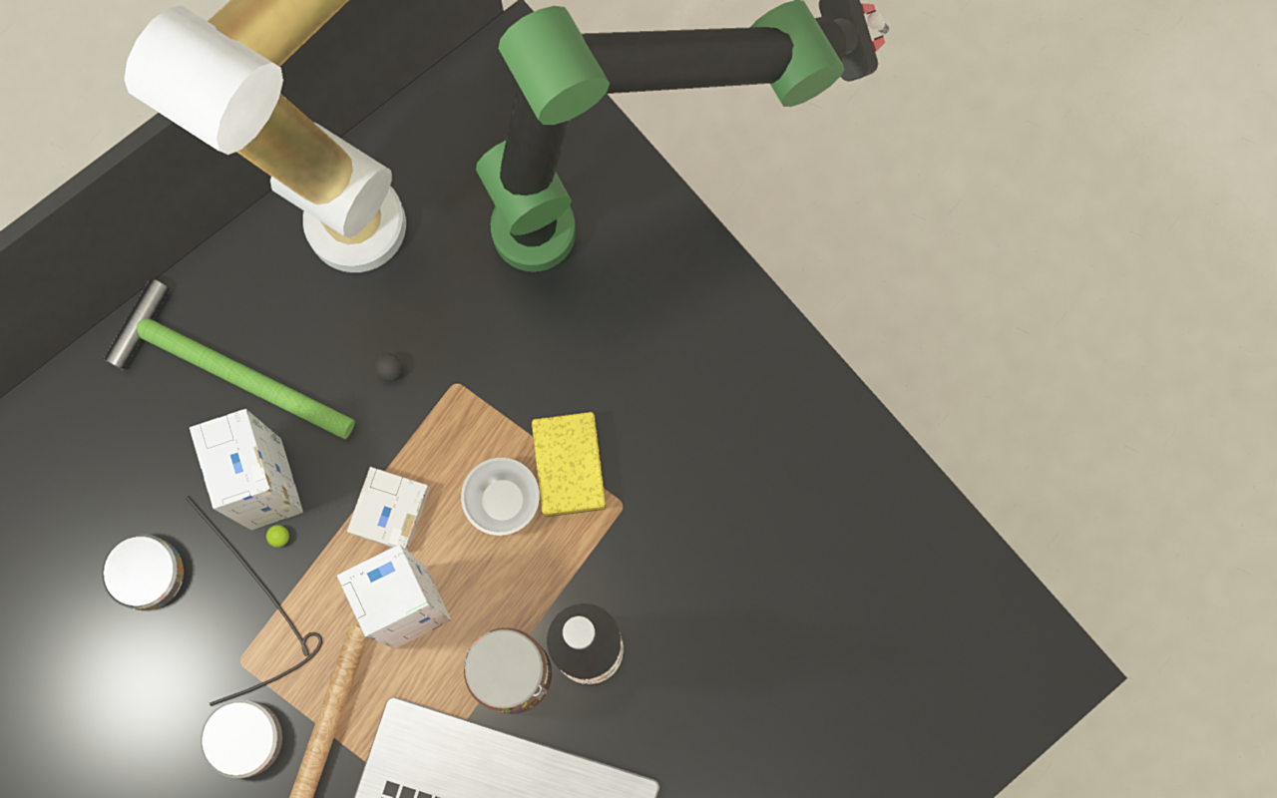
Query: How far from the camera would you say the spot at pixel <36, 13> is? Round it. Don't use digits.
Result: two hundred ninety-two centimetres
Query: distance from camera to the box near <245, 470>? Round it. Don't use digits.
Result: one hundred seventy-three centimetres
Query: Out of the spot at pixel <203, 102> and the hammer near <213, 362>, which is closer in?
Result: the spot at pixel <203, 102>
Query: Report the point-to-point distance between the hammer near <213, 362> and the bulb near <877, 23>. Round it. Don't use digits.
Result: eighty-seven centimetres
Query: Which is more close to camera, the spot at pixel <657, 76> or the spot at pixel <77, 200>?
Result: the spot at pixel <657, 76>
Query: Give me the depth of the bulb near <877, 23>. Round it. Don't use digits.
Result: one hundred eighty-nine centimetres
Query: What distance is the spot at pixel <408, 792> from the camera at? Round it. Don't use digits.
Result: one hundred eighty-two centimetres
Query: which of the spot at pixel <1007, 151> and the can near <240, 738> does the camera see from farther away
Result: the spot at pixel <1007, 151>
